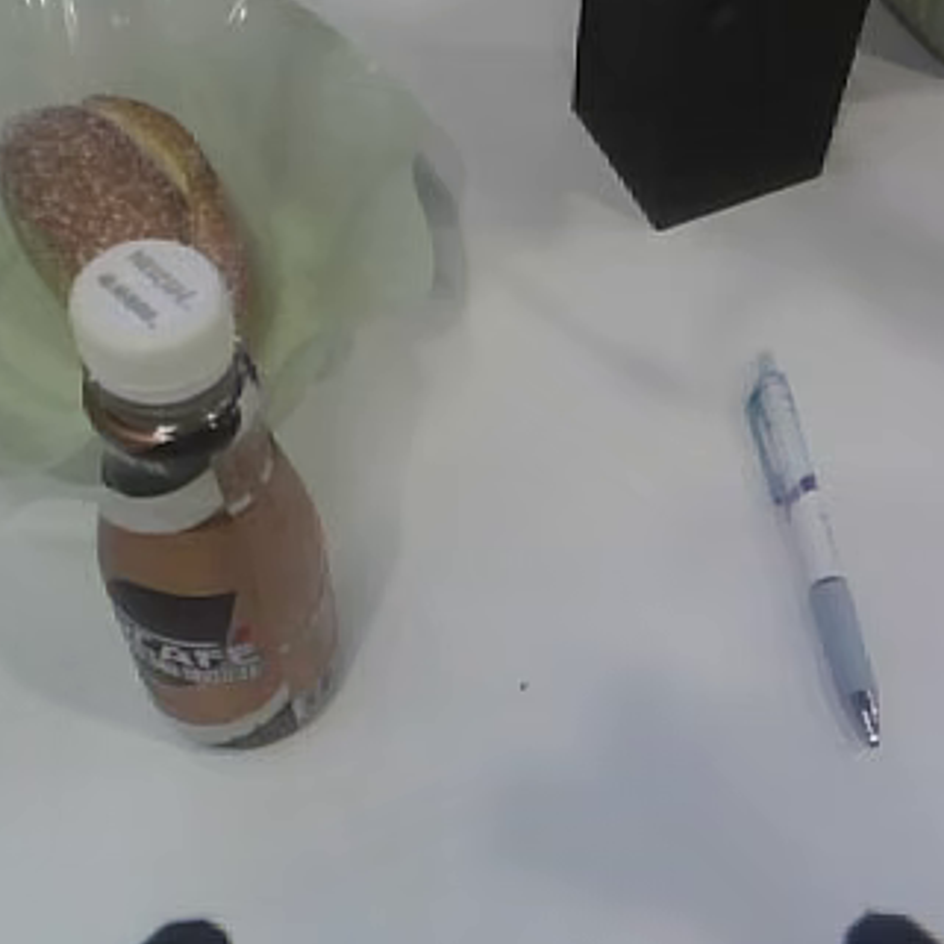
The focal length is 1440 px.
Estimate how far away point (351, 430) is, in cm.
48.4
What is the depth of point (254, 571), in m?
0.353
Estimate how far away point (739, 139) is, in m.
0.512
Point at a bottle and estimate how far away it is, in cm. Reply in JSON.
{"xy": [216, 557], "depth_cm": 34.3}
